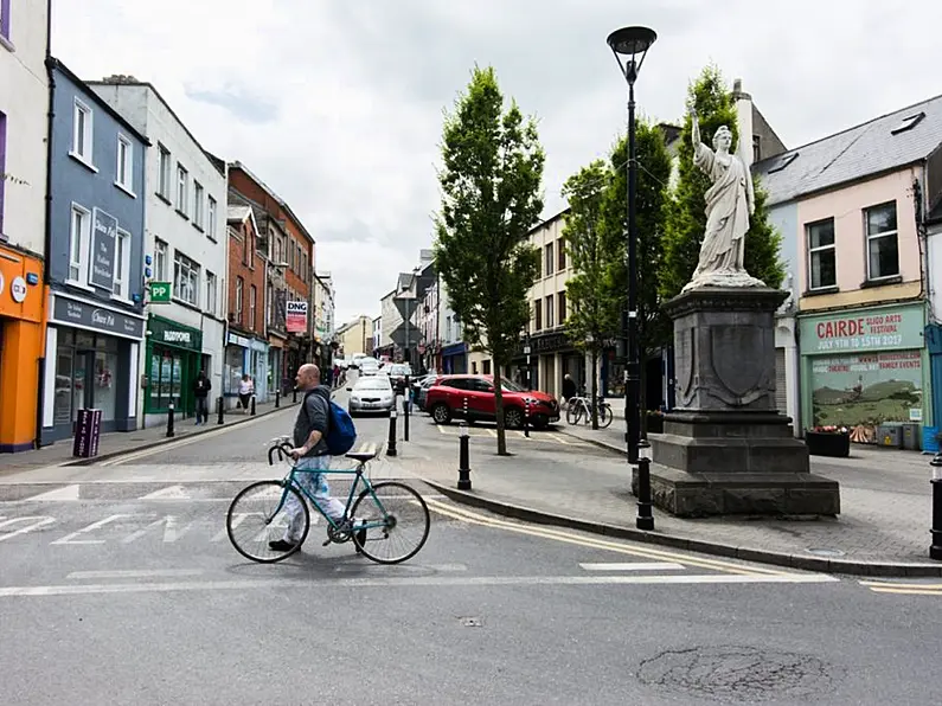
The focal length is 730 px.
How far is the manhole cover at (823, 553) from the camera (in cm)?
709.4
